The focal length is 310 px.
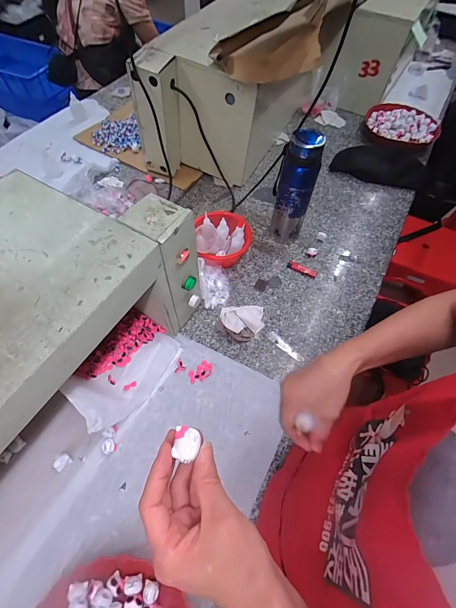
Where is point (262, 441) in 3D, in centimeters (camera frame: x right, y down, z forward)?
(6.4, 25.7, 57.6)

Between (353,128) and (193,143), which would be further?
(353,128)

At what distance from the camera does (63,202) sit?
18.40 inches

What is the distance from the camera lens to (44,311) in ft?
1.221

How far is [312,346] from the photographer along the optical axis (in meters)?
0.676

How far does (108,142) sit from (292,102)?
2.190ft

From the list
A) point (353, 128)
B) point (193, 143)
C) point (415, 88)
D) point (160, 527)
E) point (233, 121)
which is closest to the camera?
point (160, 527)

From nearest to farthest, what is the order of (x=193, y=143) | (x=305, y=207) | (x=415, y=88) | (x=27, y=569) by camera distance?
(x=27, y=569)
(x=305, y=207)
(x=193, y=143)
(x=415, y=88)

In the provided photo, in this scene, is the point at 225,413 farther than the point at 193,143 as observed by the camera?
No

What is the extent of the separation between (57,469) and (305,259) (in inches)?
27.02

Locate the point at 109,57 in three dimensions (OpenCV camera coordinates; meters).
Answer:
(-0.508, -1.059, 1.320)

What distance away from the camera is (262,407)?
607mm

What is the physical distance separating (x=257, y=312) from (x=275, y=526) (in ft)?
1.348

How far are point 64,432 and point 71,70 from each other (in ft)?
4.984

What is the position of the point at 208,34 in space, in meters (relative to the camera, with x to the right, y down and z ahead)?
(-0.048, -0.673, 0.767)

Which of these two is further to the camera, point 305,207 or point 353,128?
point 353,128

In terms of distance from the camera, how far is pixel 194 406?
0.601 metres

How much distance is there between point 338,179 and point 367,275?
1.186ft

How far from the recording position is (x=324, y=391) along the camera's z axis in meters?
0.342

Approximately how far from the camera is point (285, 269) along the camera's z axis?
775 mm

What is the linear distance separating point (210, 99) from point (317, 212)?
0.406 meters

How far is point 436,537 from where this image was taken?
0.177 meters

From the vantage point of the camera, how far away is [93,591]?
0.444 m
